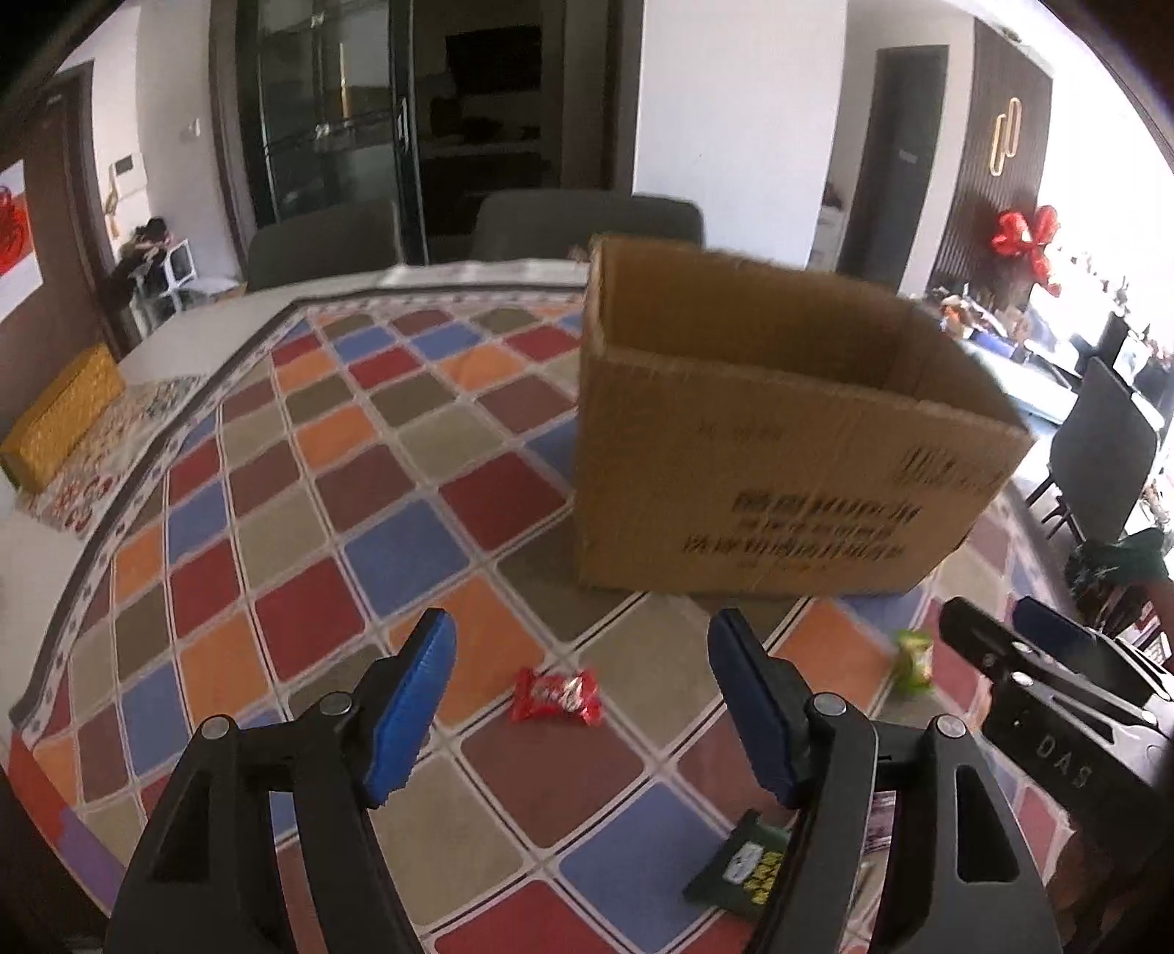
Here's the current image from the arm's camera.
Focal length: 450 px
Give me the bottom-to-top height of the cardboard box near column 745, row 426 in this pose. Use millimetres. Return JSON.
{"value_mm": 151}
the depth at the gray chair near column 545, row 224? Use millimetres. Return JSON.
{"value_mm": 615}
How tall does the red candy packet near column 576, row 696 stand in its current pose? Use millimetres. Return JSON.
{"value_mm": 16}
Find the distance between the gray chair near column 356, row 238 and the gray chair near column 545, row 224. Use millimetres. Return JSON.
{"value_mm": 384}
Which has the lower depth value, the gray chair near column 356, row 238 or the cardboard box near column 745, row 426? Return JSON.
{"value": "cardboard box"}
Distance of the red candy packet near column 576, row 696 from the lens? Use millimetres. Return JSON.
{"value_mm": 203}
